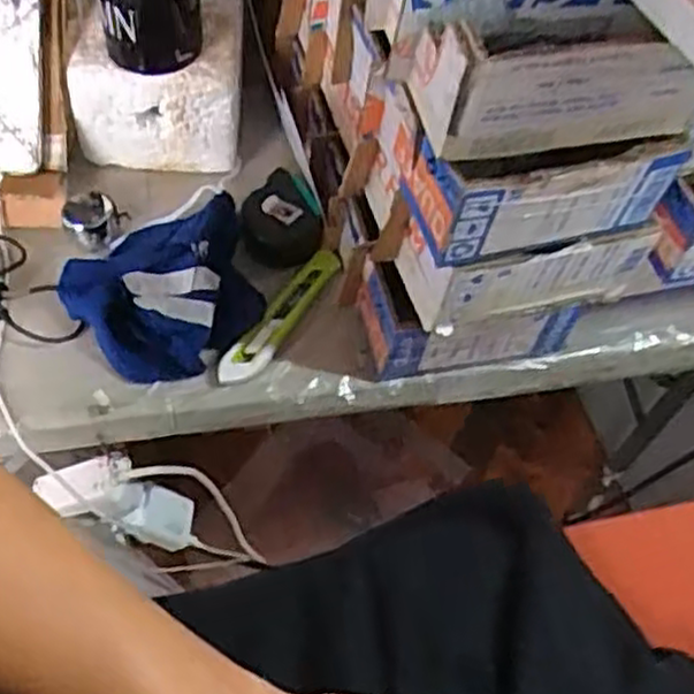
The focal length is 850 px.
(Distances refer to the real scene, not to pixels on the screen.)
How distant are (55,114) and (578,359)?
1.603ft

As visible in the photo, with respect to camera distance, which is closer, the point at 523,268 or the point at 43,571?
the point at 43,571

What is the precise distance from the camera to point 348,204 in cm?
69.6

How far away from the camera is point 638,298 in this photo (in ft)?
2.49

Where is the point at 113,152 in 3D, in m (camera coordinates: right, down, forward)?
(-0.216, -0.180, 0.763)

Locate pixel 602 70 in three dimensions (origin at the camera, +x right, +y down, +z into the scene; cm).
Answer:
(13.1, -14.2, 44.3)

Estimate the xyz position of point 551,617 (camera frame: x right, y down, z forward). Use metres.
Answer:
(0.101, 0.134, 0.434)

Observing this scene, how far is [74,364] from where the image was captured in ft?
2.22

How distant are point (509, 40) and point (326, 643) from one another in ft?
1.07

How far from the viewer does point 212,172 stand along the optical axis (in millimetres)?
785

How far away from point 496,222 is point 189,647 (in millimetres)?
302

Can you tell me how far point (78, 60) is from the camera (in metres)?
0.69

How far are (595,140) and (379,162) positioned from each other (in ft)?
0.65

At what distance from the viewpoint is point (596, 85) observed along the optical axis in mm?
453

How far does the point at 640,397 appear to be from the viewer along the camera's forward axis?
1.09m

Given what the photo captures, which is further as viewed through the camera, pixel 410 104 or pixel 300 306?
pixel 300 306

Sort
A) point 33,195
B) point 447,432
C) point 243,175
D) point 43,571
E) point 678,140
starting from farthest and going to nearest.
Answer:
point 447,432
point 243,175
point 33,195
point 678,140
point 43,571

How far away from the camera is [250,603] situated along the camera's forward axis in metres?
0.44

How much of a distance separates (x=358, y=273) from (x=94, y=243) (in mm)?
236

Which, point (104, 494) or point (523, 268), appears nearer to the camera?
point (523, 268)

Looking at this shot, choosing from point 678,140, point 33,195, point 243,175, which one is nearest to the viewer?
point 678,140

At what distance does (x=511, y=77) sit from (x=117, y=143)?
44.1cm

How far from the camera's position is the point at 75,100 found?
70.9 centimetres
